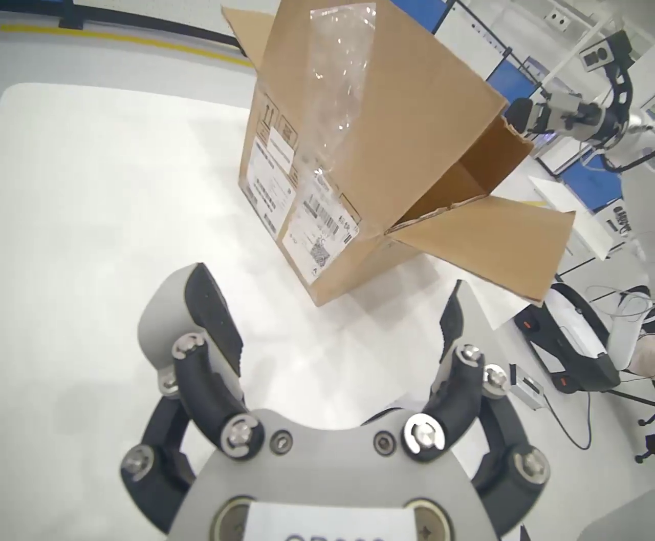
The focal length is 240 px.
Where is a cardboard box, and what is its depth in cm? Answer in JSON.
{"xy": [378, 149], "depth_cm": 19.4}
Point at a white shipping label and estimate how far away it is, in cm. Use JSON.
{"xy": [321, 228], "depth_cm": 26.9}
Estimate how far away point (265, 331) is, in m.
0.29
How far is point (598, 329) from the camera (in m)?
1.44
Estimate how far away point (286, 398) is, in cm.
26.1
